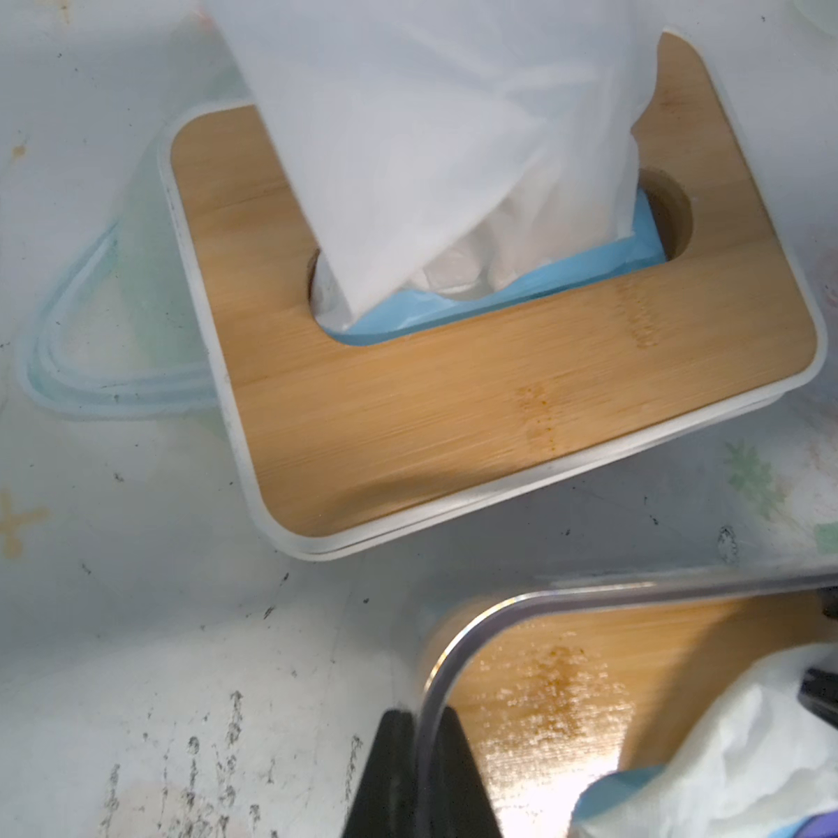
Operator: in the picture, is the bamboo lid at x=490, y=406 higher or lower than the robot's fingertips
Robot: The bamboo lid at x=490, y=406 is higher in the picture.
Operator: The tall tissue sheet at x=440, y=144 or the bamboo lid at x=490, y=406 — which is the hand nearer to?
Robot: It's the bamboo lid that's closer.
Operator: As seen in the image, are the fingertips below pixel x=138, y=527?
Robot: Yes.
